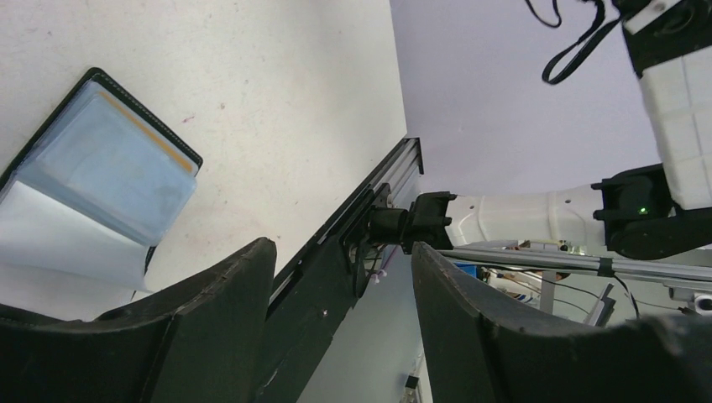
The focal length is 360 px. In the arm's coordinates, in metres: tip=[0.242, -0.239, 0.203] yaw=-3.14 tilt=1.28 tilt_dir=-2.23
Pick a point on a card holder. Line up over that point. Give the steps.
Card holder: at (92, 193)
Going straight down, the gripper lands at: (83, 225)
Offset right in the image ≈ 0.001 m
Offset up in the image ≈ 0.021 m
Image right, in the arm's axes = (cos(yaw), sin(yaw)) = (cos(-3.14), sin(-3.14)) = (-1.000, -0.002)
Image up, in the arm's axes = (-sin(yaw), cos(yaw)) = (0.002, -1.000)
Move = offset right × image right + offset up × image up = 0.001 × (-1.000, -0.002) + 0.021 × (0.002, -1.000) = (-0.001, -0.021) m
Goal = tip + move = (0.242, -0.239) + (-0.001, -0.021) = (0.241, -0.260) m
Length of the move = √((-0.001)² + (-0.021)²) = 0.021 m
Lined up before the move (within 0.02 m)? 0.021 ≥ 0.02, so no
